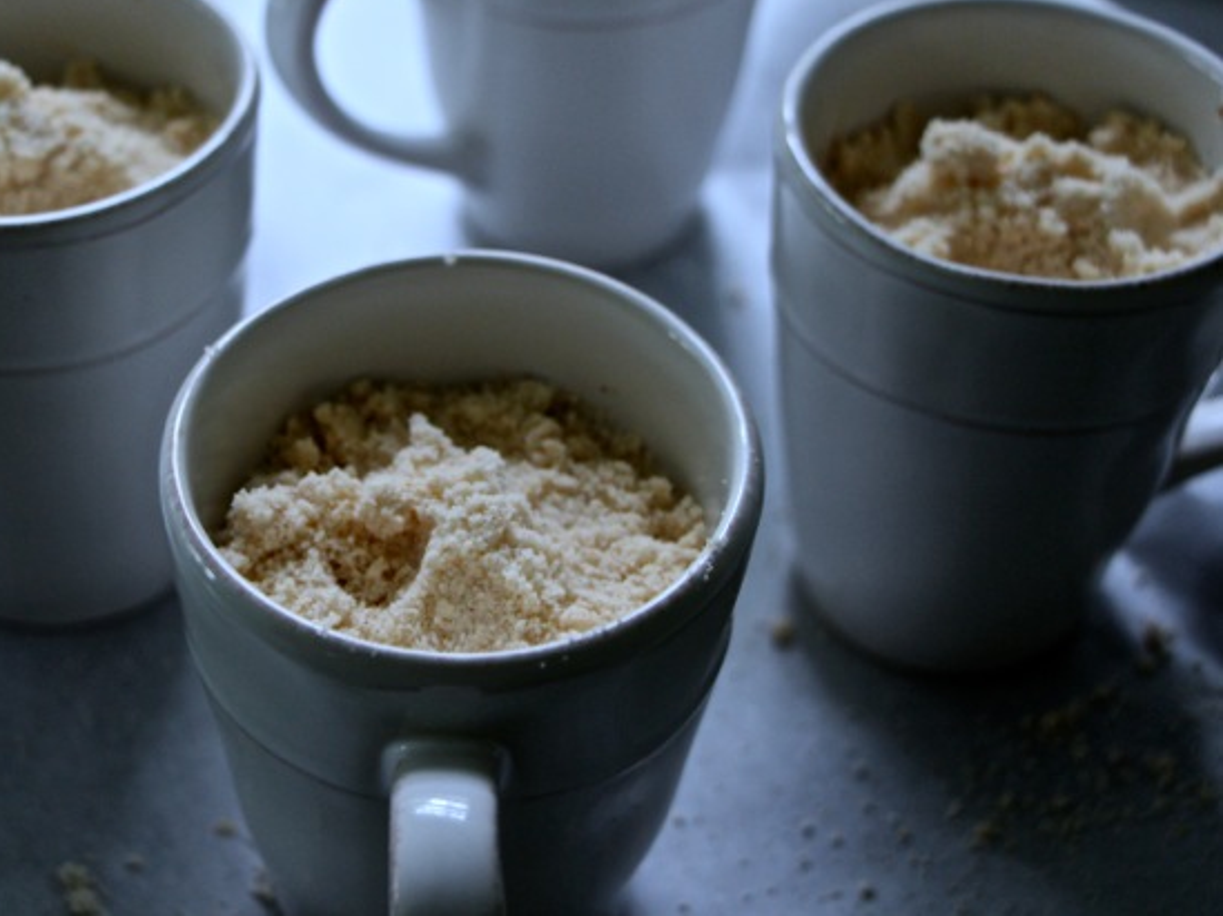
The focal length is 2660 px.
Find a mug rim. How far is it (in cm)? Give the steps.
Location: (473, 660)
Edges: (165, 509), (758, 504)
Size in pixels = √((758 - 165)² + (509 - 504)²) = 593 px
Real size ≈ 8.7 cm
Depth = focal length · real size / size in pixels = 2660 · 8.7 / 593 = 39.0 cm
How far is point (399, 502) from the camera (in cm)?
41.9
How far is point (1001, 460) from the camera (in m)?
0.47
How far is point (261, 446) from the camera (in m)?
0.44
